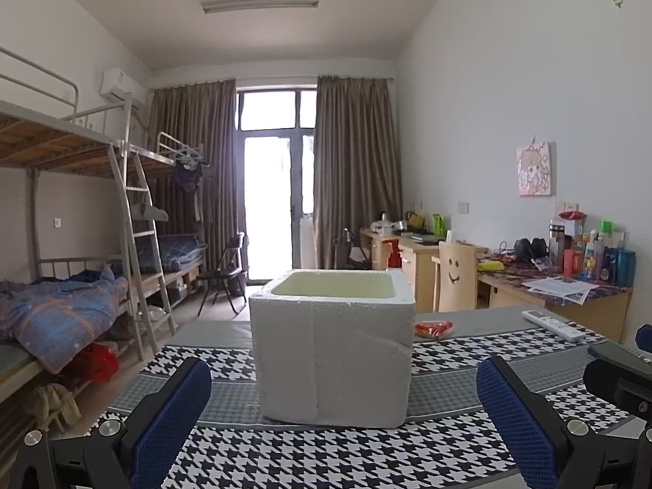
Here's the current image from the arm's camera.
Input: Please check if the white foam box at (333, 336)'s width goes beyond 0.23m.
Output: no
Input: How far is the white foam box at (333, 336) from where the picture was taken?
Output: 33.3cm
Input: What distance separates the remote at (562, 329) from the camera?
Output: 57.0cm
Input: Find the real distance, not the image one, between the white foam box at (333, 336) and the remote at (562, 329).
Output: 54.4cm
